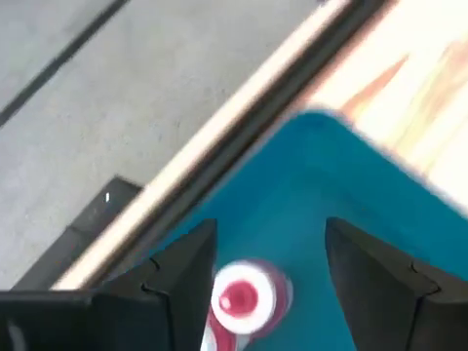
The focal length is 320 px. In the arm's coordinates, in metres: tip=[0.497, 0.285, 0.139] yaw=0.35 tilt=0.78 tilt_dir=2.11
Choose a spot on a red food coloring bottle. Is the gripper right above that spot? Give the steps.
Red food coloring bottle: at (243, 296)
Spot straight below the gripper: (293, 276)
Gap right in the picture ≈ -0.016 m
Gap up in the picture ≈ -0.020 m
Picture right, in the arm's axes = (cos(yaw), sin(yaw)) = (cos(0.35), sin(0.35)) = (0.939, 0.343)
Picture up, in the arm's axes = (-sin(yaw), cos(yaw)) = (-0.343, 0.939)
Move = gap right * picture right + gap up * picture up = -0.016 * (0.939, 0.343) + (-0.020) * (-0.343, 0.939) = (-0.008, -0.024) m
New position = tip + move = (0.497, 0.285) + (-0.008, -0.024) = (0.489, 0.261) m
Distance to move = sqrt((-0.008)^2 + (-0.024)^2) = 0.025 m
Lined up (within 0.02 m)? 0.025 >= 0.02, so no
